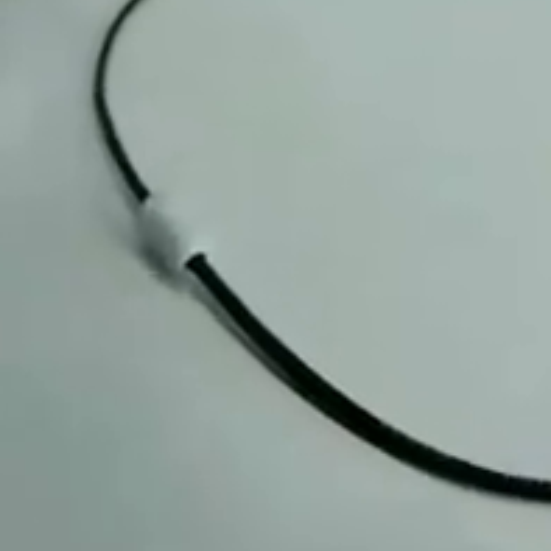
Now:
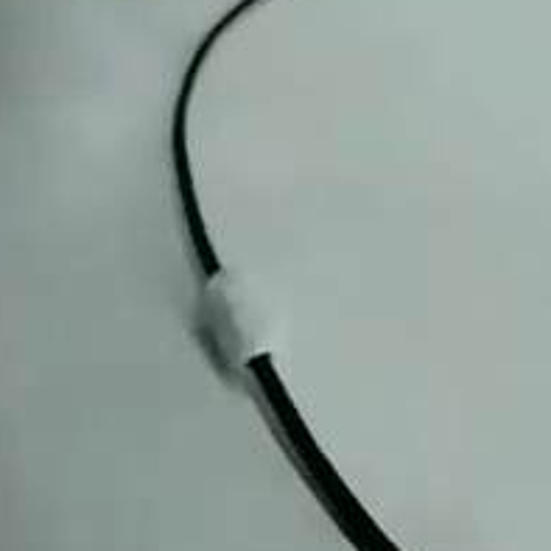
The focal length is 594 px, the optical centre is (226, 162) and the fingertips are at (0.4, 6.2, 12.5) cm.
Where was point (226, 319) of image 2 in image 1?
[161, 230]
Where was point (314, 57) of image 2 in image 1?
[215, 25]
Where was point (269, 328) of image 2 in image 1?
[199, 233]
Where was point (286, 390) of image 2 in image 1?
[224, 282]
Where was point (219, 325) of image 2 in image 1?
[156, 237]
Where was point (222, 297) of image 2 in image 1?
[155, 214]
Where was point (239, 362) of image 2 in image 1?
[179, 265]
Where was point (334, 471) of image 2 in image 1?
[282, 345]
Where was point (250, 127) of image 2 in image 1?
[167, 92]
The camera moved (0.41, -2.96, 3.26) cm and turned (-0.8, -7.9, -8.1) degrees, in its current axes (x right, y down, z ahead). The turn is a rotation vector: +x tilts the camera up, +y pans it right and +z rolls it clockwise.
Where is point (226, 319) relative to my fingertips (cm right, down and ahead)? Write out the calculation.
In image 1: (161, 230)
Lens distortion: small
Without the rotation = (161, 230) rotated by (0.8, 7.9, 8.1) degrees = (235, 217)
Disparity in y = 217 - 319 = -102 px
Pixels from centre = 217 - 162 = 55 px
Depth = (focal length * move down - pixels from centre * move ahead) / disparity = (594 * (-2.96) - 55 * 3.26) / (-102) = (-1758.24 - 179.3) / (-102) = -1937.54 / (-102) = 19.0 cm
Right of the camera ~ 0.0 cm
Down from the camera ~ 5.2 cm
Offset = (right, down, depth) - fingertips = (0.0, 5.2, 19.0) - (0.4, 6.2, 12.5) = (-0.4, -1.0, 6.5) cm
Would closing now pinch that exact spot? no
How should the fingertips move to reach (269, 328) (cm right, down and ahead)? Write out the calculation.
In image 1: (199, 233)
Lens distortion: small
Without the rotation = (199, 233) rotated by (0.8, 7.9, 8.1) degrees = (272, 226)
Disparity in y = 226 - 328 = -102 px
Pixels from centre = 226 - 162 = 64 px
Depth = (focal length * move down - pixels from centre * move ahead) / disparity = (594 * (-2.96) - 64 * 3.26) / (-102) = (-1758.24 - 208.64) / (-102) = -1966.88 / (-102) = 19.3 cm
Right of the camera ~ 1.4 cm
Down from the camera ~ 5.6 cm
Offset = (right, down, depth) - fingertips = (1.4, 5.6, 19.3) - (0.4, 6.2, 12.5) = (1.0, -0.6, 6.8) cm
Would closing now pinch that exact spot? no
